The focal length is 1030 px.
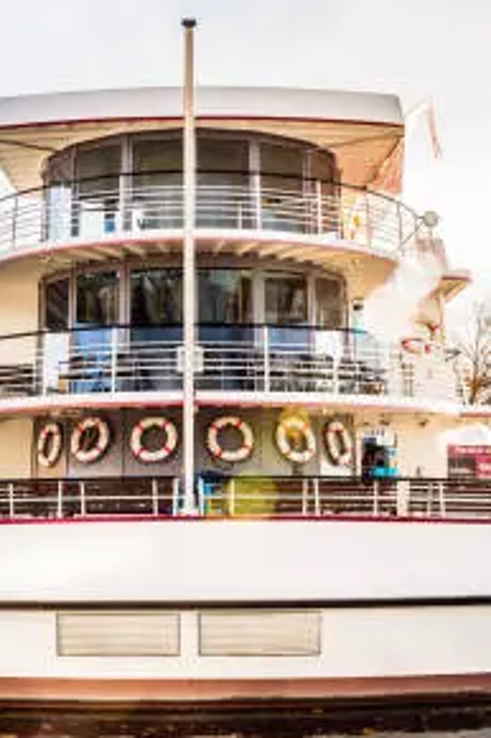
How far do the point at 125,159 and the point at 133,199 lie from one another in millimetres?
696

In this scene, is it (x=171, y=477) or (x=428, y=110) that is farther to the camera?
(x=428, y=110)

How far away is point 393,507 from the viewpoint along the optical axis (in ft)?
46.0

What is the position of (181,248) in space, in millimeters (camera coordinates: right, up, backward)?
(-984, 1812, -16180)

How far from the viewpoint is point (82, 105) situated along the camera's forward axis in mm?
16624

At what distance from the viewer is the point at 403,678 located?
518 inches

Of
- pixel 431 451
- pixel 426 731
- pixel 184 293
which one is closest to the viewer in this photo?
pixel 426 731

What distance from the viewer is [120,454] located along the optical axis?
15566 millimetres

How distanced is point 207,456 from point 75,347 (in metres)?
2.67

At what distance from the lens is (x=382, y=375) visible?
54.1ft

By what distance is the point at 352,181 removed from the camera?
1999cm

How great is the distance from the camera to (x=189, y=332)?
531 inches

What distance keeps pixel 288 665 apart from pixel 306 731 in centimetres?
95

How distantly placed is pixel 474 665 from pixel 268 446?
445 cm

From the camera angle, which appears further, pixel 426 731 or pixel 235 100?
pixel 235 100

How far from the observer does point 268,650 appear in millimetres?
12809

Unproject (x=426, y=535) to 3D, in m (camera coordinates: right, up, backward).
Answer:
(2.31, -2.13, -13.16)

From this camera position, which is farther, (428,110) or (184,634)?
(428,110)

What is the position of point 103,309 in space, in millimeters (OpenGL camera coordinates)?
(-2271, 931, -16606)

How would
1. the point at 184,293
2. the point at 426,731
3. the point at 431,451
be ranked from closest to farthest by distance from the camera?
the point at 426,731 < the point at 184,293 < the point at 431,451

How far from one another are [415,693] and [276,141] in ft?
29.9

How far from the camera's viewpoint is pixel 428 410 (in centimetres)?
1591

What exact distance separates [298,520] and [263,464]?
2.88 meters
